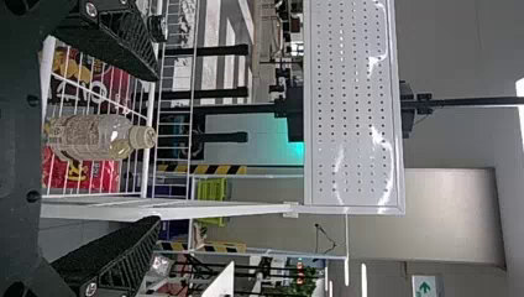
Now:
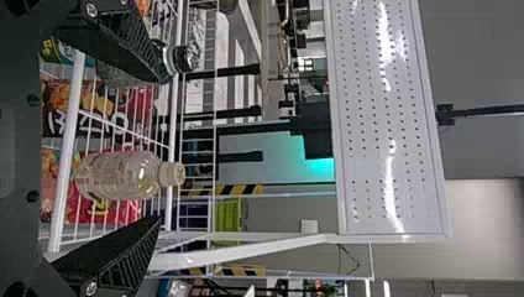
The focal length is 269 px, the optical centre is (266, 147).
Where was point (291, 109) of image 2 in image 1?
[281, 94]
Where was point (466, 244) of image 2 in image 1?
[436, 228]
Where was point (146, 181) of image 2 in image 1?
[119, 144]
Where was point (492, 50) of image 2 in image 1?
[477, 44]
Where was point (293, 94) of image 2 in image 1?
[284, 79]
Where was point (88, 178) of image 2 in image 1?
[61, 138]
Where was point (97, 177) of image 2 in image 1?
[69, 137]
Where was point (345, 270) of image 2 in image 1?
[322, 249]
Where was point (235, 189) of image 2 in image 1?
[220, 169]
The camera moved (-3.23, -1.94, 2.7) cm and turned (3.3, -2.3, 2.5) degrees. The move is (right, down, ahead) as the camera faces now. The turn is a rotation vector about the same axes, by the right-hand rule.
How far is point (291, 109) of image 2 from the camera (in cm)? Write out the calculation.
Match in image 1: (281, 94)
Lens distortion: small
Without the rotation = (281, 94) rotated by (-3.3, 2.3, -2.5) degrees = (290, 109)
Disparity in x = 290 − 291 = -1 px, too small to triangulate
Estimated depth ≈ 936.8 cm
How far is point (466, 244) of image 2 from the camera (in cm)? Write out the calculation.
Match in image 1: (436, 228)
Lens distortion: small
Without the rotation = (436, 228) rotated by (-3.3, 2.3, -2.5) degrees = (459, 240)
Disparity in x = 459 − 466 = -7 px, too small to triangulate
Estimated depth ≈ 187.4 cm
